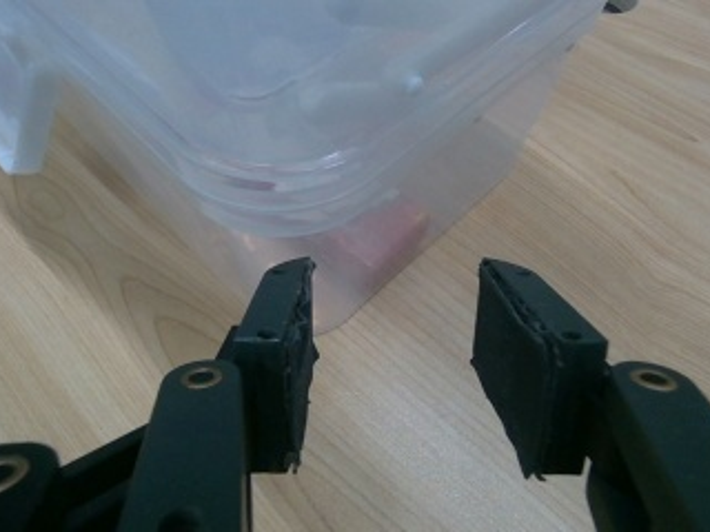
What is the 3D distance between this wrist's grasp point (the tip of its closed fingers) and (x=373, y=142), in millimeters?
53

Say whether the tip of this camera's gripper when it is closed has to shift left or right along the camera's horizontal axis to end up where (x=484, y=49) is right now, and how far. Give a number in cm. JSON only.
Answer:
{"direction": "right", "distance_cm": 3.5}

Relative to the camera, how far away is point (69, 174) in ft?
0.83

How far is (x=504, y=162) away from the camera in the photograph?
0.822ft

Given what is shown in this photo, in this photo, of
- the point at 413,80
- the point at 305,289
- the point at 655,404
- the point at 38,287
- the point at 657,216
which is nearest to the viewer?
the point at 655,404

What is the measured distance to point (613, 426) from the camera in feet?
0.21

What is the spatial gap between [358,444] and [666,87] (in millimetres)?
293

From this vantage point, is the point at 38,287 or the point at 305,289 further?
the point at 38,287

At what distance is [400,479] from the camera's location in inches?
7.33

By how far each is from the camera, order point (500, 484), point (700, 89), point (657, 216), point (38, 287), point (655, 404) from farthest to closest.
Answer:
point (700, 89) > point (657, 216) > point (38, 287) > point (500, 484) > point (655, 404)

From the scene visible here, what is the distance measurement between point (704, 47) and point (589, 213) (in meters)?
0.18

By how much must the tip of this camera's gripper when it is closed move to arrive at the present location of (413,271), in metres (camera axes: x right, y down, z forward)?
(0.019, -0.004, 0.119)

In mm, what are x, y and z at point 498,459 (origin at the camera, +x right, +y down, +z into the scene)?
(57, 77, 191)

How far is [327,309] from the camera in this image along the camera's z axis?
0.21 meters

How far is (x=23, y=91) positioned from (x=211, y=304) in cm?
10.8

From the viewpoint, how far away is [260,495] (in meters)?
0.18

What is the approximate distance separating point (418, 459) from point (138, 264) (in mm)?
154

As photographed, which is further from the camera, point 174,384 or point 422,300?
point 422,300

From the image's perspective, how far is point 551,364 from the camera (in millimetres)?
72

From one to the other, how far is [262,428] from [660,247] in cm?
24.0

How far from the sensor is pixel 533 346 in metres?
0.07

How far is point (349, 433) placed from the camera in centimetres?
19.4

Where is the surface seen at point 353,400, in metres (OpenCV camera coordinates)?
(0.000, 0.056, 0.201)

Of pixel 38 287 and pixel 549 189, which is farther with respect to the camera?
pixel 549 189

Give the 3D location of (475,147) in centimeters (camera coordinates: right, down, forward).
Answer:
(5.3, -5.2, 21.0)

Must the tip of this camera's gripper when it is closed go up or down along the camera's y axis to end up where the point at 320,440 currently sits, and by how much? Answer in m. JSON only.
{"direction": "down", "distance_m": 0.063}
